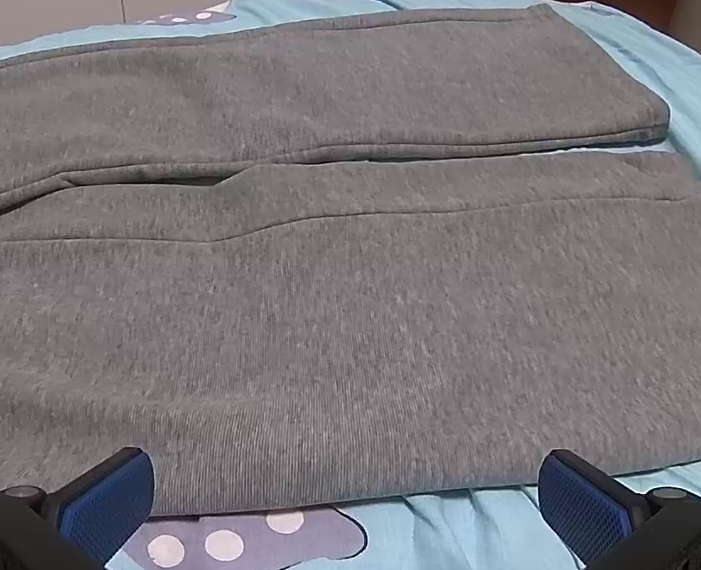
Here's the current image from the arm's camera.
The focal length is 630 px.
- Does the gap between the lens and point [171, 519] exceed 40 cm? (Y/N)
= N
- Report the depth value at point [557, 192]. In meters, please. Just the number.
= 0.423
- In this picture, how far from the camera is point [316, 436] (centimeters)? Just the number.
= 28.2
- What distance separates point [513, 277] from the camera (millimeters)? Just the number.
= 373
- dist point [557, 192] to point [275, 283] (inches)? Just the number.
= 8.2
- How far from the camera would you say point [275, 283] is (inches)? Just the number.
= 14.4
